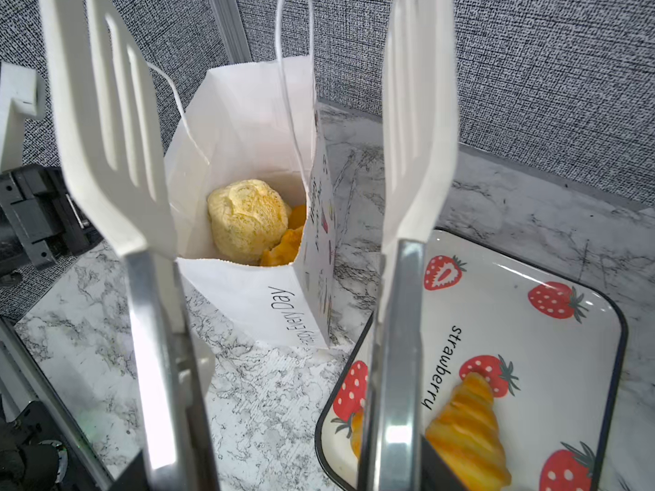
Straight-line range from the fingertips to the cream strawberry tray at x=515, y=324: 43.4 cm.
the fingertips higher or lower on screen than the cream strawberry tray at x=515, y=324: Lower.
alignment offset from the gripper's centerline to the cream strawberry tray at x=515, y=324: Right: 30.2 cm and down: 18.4 cm.
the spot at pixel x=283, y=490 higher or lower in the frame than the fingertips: Lower.
